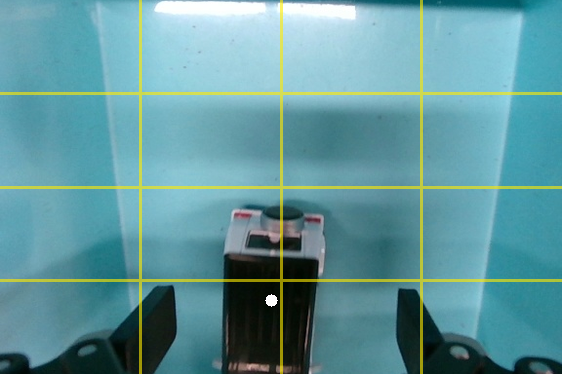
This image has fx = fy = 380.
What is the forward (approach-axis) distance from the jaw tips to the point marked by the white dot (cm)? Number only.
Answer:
0.8
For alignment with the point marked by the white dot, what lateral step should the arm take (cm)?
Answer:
left: 0.9
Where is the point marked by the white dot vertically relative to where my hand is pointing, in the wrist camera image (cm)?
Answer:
down: 0.5
